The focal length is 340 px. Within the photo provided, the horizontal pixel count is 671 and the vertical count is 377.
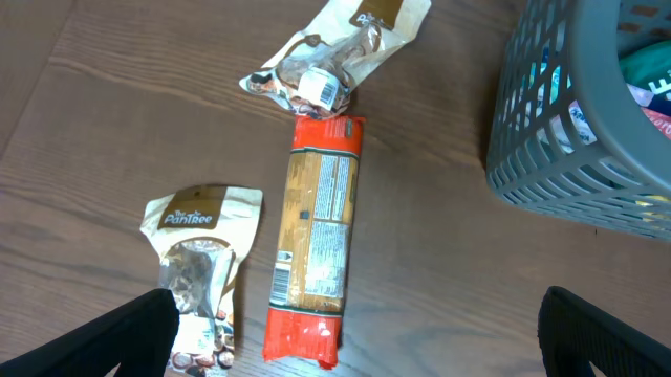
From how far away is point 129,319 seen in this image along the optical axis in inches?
3.10

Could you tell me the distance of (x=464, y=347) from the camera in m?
0.38

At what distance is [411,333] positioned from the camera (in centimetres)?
39.0

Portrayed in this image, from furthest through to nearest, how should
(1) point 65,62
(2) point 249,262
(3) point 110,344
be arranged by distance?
(1) point 65,62, (2) point 249,262, (3) point 110,344

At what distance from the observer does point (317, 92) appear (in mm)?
401

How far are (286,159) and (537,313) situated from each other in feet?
1.14

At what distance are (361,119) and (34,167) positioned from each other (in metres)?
0.45

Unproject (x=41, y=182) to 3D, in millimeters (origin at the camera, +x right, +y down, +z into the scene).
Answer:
(-402, -8, 457)

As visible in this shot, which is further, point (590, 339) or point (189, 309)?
point (189, 309)

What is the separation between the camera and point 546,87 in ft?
0.73

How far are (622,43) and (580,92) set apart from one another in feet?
1.22

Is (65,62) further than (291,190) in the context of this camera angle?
Yes

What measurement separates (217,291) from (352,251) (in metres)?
0.16

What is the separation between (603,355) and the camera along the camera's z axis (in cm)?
7.2

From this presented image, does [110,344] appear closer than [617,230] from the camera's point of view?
Yes

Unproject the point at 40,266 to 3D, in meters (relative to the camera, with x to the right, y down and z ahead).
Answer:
(-0.385, 0.100, 0.435)

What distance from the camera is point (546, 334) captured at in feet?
0.31

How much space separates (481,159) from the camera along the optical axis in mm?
422

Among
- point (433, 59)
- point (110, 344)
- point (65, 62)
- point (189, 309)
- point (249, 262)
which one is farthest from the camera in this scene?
point (65, 62)

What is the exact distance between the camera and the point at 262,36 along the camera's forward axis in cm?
47.6

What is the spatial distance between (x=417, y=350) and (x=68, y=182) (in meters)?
0.50

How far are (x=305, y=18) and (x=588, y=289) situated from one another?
495 millimetres

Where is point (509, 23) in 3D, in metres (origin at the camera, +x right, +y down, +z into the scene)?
(0.230, -0.223, 0.455)
